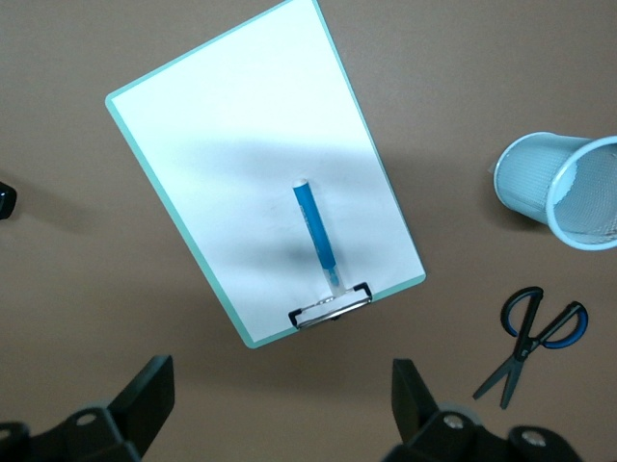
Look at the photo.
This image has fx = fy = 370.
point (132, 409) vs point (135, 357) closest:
point (132, 409)
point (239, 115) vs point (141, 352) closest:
point (239, 115)
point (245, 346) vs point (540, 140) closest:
point (540, 140)
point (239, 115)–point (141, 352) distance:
11.9 inches
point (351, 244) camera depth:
15.7 inches
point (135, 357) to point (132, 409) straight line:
15.0 inches
